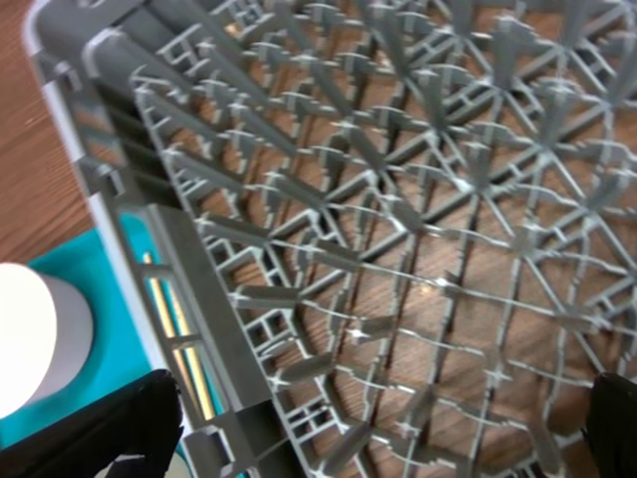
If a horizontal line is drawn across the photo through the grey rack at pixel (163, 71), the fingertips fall below it.
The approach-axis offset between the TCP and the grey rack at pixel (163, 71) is 28.8 cm.
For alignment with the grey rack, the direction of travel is left.
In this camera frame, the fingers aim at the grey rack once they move up.
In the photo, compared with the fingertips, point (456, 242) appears higher.
